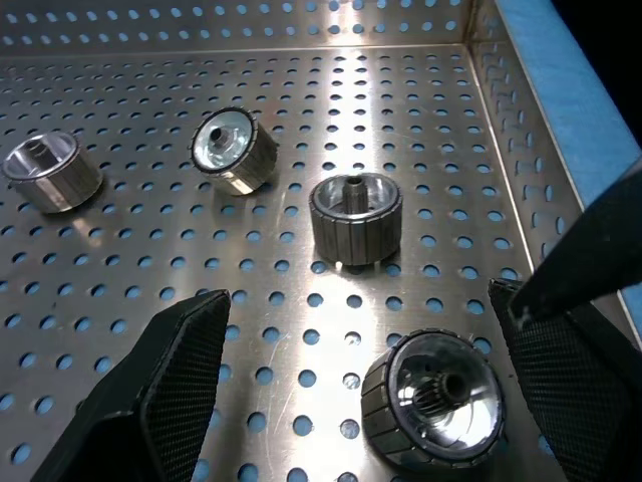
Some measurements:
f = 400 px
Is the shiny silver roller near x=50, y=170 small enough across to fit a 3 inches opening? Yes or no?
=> yes
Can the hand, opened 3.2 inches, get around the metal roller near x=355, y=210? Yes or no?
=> yes
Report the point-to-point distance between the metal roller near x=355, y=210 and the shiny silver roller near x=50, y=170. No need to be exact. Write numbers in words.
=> six inches
